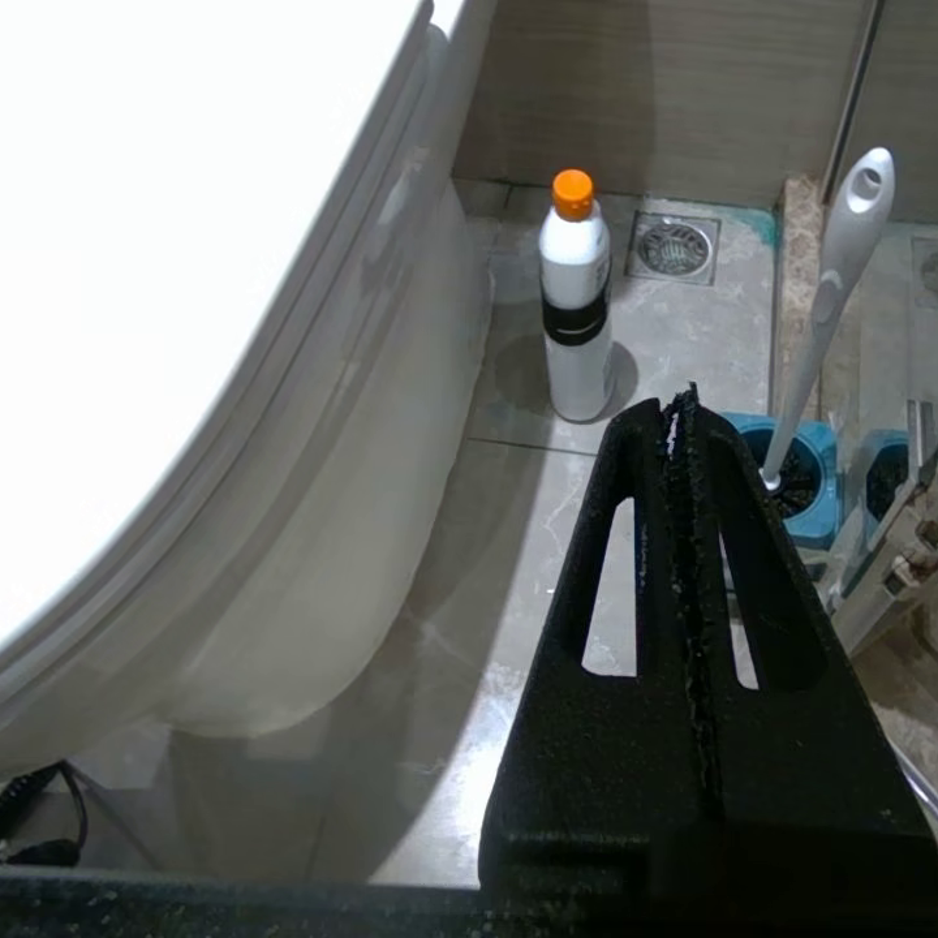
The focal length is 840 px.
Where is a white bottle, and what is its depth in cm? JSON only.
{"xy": [575, 305], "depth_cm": 68.0}
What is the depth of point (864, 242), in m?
0.395
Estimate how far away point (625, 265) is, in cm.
92.8
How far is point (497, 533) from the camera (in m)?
0.780
